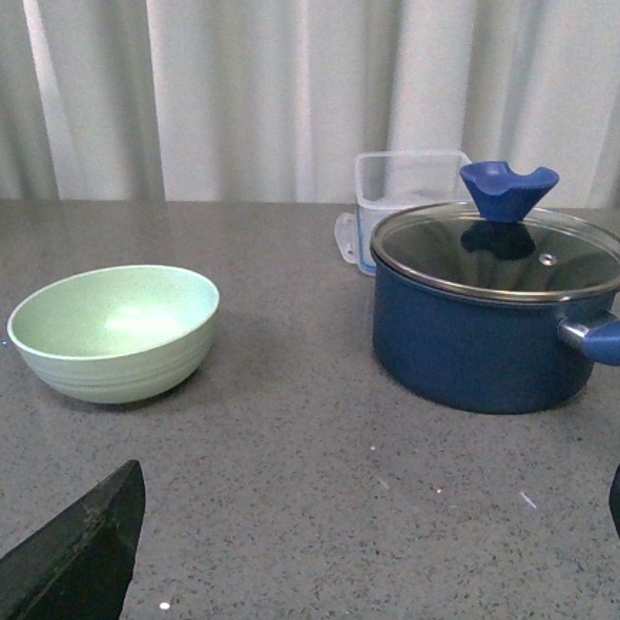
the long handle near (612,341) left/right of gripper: right
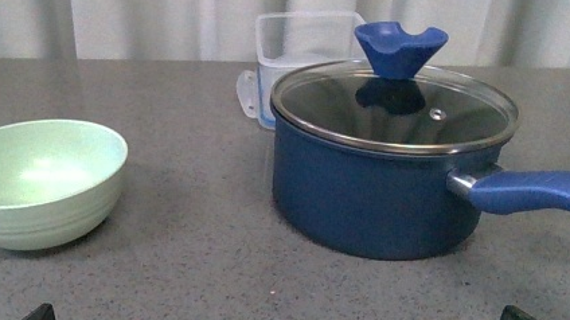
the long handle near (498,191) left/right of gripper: right
